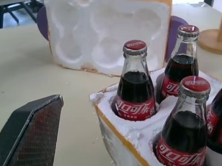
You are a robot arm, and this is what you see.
Judge whether the cola bottles at <185, 128> lies more than 59 centimeters away from the camera.
A. Yes
B. No
B. No
which of pixel <104, 54> and pixel <184, 106> does the camera see from farther away
A. pixel <104, 54>
B. pixel <184, 106>
A. pixel <104, 54>
Checking: how far is pixel <43, 109> from my camera right now?
A. 3.6 centimeters
B. 8.0 centimeters
C. 5.4 centimeters
B. 8.0 centimeters
Based on this photo, what's the distance between pixel <83, 0> and the cola bottles at <185, 128>?
A. 59.8 centimeters
B. 33.9 centimeters
B. 33.9 centimeters
Give an estimate of the distance between pixel <104, 54> and pixel <170, 143>.
A. 6.6 centimeters
B. 31.5 centimeters
C. 11.1 centimeters
D. 18.7 centimeters
B. 31.5 centimeters
